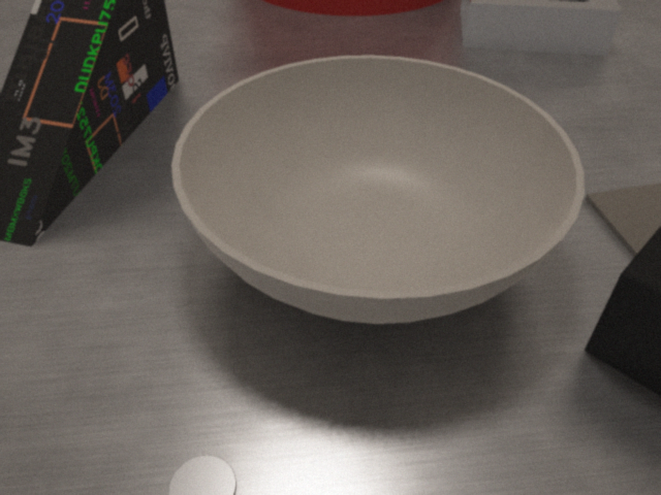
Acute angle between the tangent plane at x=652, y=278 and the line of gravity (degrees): 89 deg
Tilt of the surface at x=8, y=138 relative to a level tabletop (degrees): 32 deg
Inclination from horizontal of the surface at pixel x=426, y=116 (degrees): 54 deg
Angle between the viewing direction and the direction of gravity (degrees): 46 deg
